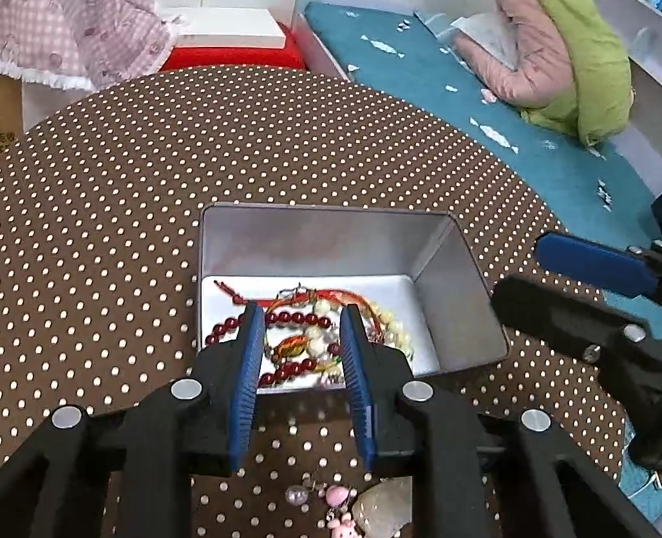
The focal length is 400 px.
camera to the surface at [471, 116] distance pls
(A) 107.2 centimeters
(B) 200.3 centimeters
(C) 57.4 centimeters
(A) 107.2 centimeters
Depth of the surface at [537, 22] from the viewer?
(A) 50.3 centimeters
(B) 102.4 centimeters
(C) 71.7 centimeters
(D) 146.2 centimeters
(B) 102.4 centimeters
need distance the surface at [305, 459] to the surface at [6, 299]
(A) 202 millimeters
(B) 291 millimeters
(A) 202 millimeters
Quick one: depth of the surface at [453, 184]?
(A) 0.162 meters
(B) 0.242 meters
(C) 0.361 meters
(C) 0.361 meters
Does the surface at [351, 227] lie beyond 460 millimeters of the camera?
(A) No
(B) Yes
(A) No
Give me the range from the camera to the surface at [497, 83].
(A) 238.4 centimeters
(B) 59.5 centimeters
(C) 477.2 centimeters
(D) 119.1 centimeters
(D) 119.1 centimeters
